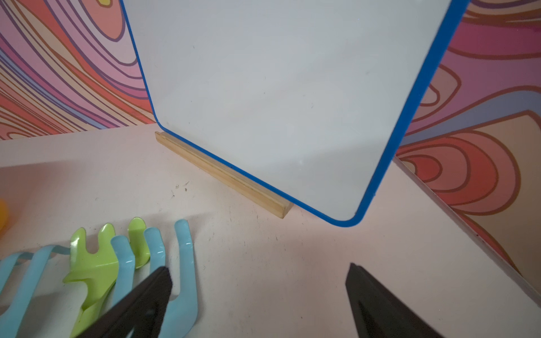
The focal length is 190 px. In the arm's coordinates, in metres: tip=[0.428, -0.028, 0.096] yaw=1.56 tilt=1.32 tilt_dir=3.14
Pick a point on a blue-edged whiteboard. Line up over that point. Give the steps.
Blue-edged whiteboard: at (278, 102)
Where the gripper would land: (263, 323)
Offset right in the image: about 0.012 m
Offset up in the image: about 0.100 m
Image right, in the arm's axes = (cos(yaw), sin(yaw)) = (cos(1.56), sin(1.56)) = (0.011, 1.000)
Image up, in the arm's axes = (-sin(yaw), cos(yaw)) = (-1.000, 0.011)
Move = offset right * image right + offset up * image up = 0.012 * (0.011, 1.000) + 0.100 * (-1.000, 0.011) = (-0.100, 0.013) m
New position = tip + move = (0.428, -0.028) + (-0.100, 0.013) = (0.328, -0.015) m
Length of the move = sqrt((-0.100)^2 + 0.013^2) = 0.101 m
Lined up already (within 0.02 m)? 0.101 >= 0.02, so no
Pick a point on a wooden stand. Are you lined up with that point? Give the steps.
Wooden stand: at (228, 175)
Where the gripper would land: (263, 323)
Offset right in the image: about -0.039 m
Offset up in the image: about 0.114 m
Image right, in the arm's axes = (cos(yaw), sin(yaw)) = (cos(1.56), sin(1.56)) = (0.011, 1.000)
Image up, in the arm's axes = (-sin(yaw), cos(yaw)) = (-1.000, 0.011)
Move = offset right * image right + offset up * image up = -0.039 * (0.011, 1.000) + 0.114 * (-1.000, 0.011) = (-0.114, -0.038) m
New position = tip + move = (0.428, -0.028) + (-0.114, -0.038) = (0.314, -0.066) m
Length of the move = sqrt((-0.114)^2 + (-0.038)^2) = 0.120 m
Lined up (within 0.02 m)? 0.120 >= 0.02, so no
